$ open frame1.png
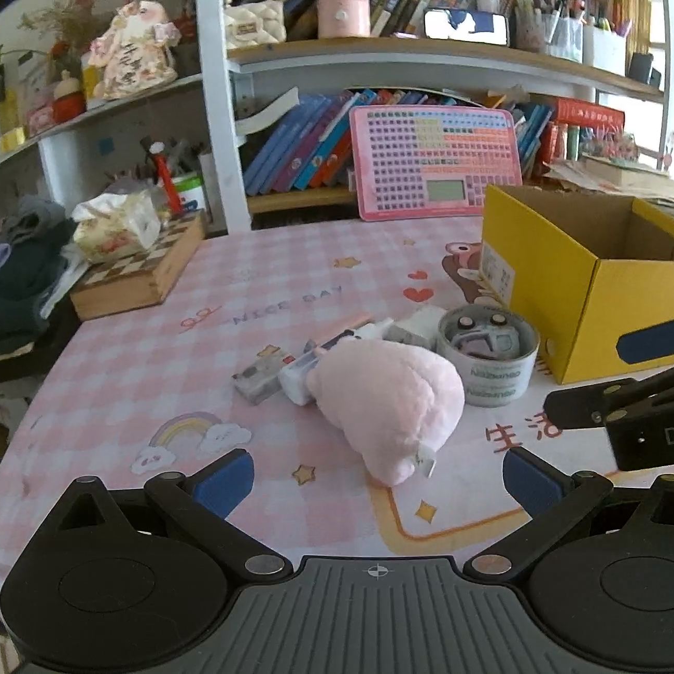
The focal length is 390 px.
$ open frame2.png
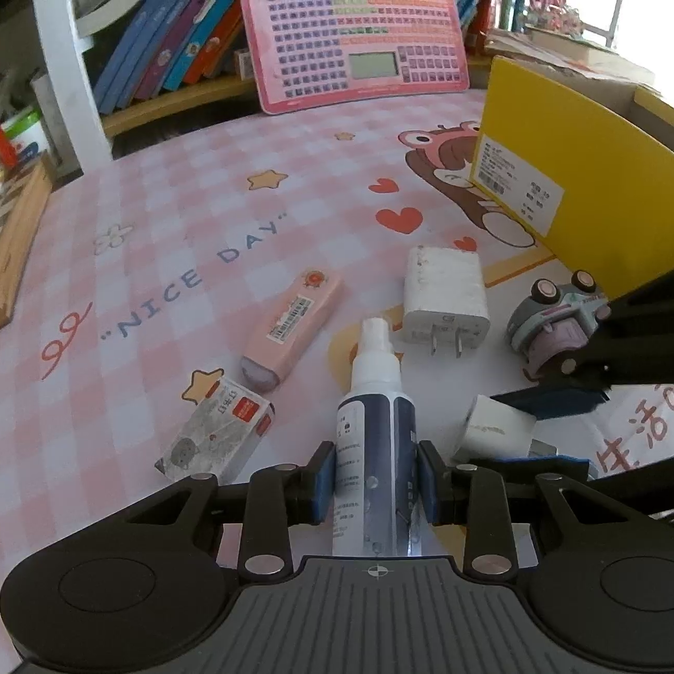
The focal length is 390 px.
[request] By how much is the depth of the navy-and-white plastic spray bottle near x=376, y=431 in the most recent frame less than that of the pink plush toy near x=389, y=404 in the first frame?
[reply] 0.075 metres
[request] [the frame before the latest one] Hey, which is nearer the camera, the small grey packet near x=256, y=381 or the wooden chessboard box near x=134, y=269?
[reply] the small grey packet
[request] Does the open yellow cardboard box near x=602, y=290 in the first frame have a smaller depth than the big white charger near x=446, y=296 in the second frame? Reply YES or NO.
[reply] NO
